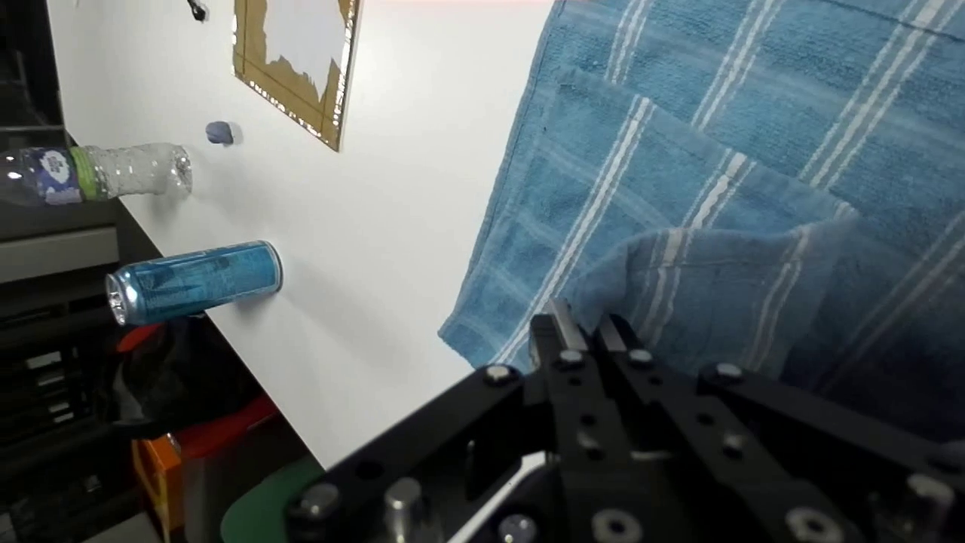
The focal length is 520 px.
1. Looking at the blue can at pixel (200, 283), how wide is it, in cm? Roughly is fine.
7 cm
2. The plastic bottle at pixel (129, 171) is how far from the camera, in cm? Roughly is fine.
69 cm
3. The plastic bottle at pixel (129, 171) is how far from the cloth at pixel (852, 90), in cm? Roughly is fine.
78 cm
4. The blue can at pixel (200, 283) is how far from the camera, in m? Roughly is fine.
0.55 m
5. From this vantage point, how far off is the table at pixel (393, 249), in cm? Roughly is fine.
46 cm
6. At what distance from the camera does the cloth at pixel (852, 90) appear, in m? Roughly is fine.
0.22 m
